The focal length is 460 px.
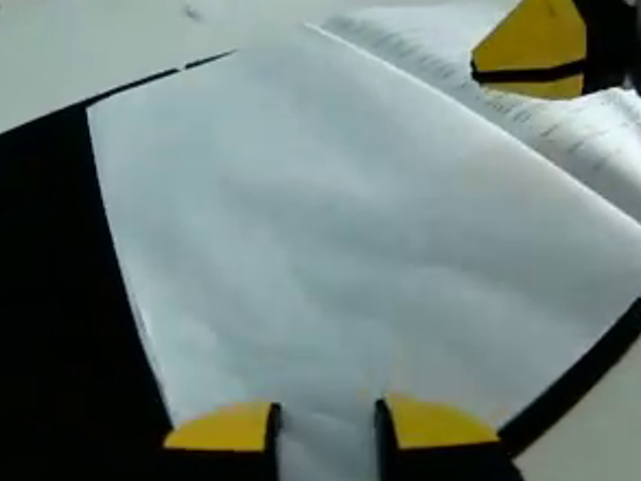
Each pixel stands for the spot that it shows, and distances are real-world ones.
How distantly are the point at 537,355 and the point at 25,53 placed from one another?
1.803 feet

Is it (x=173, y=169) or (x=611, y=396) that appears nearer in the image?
(x=611, y=396)

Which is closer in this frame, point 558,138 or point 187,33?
point 558,138

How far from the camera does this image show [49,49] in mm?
407

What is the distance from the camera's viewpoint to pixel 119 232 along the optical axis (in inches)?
7.41

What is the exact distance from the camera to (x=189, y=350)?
14.4cm

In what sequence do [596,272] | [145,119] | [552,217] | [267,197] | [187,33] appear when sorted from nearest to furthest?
1. [596,272]
2. [552,217]
3. [267,197]
4. [145,119]
5. [187,33]

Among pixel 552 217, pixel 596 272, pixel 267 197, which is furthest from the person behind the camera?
pixel 267 197

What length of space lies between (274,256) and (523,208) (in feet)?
0.33

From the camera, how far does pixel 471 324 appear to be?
141mm

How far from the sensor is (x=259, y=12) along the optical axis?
1.349 feet

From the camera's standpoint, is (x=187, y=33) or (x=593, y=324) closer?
(x=593, y=324)

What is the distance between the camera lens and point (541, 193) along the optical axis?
17.8 centimetres

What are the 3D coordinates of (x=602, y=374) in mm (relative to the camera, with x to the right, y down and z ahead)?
(92, 47, 127)

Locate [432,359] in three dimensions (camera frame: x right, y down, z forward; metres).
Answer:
(0.034, 0.037, 0.135)

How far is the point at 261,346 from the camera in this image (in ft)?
0.47

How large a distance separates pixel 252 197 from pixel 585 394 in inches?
5.94

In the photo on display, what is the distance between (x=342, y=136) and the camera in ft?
0.73

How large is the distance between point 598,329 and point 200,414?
13.0 cm

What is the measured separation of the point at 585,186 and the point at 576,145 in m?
0.03

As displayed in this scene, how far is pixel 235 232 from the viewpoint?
182mm

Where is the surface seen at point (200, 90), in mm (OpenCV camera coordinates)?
(-78, -95, 278)

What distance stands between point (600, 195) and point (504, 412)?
11.1 cm
